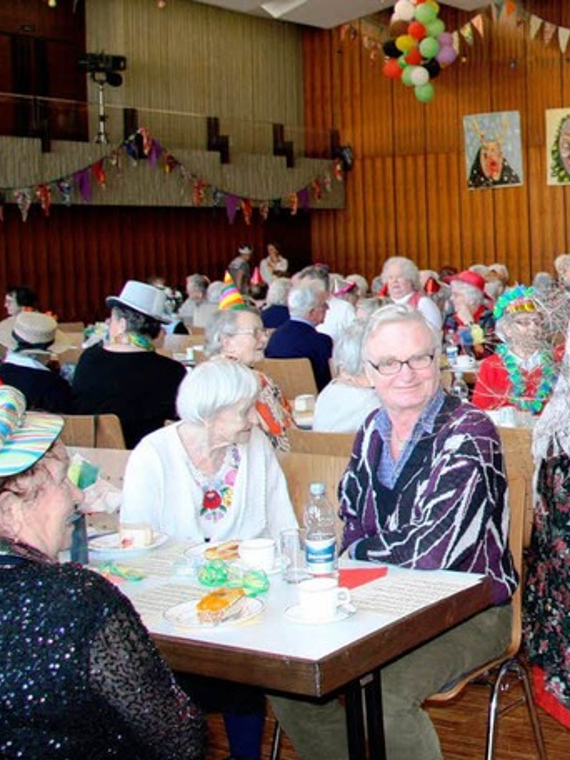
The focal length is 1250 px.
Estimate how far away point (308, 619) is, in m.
2.426
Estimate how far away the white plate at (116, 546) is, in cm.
310.9
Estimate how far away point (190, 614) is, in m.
2.449
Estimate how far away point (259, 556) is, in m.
2.822
